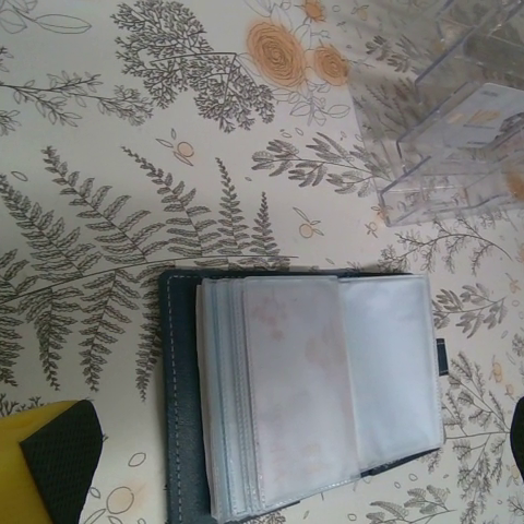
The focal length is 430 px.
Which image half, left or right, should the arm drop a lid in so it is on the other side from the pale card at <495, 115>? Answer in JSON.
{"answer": "left"}
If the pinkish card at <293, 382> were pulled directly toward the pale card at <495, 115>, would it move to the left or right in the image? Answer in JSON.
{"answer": "right"}
